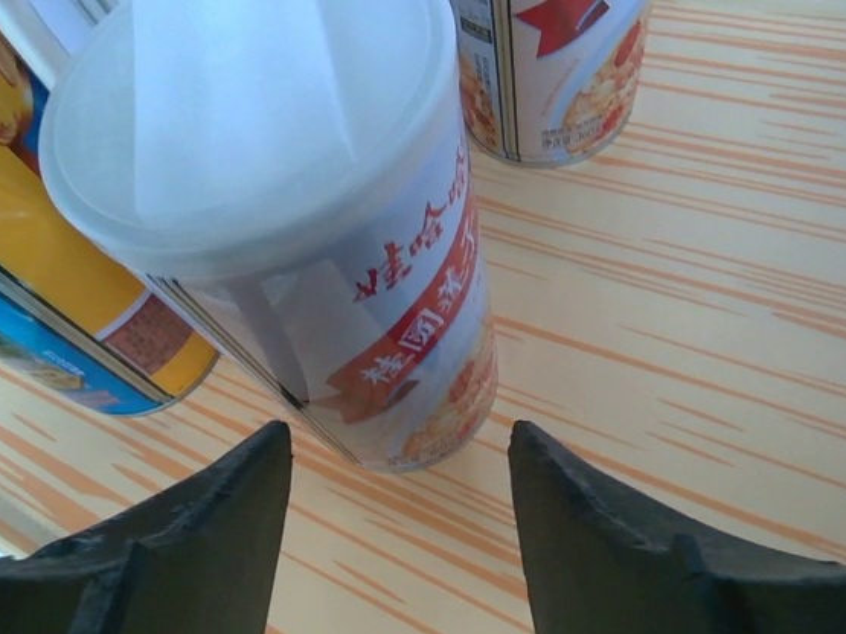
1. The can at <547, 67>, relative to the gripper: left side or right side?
right
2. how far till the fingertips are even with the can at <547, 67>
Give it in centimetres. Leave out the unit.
9.9
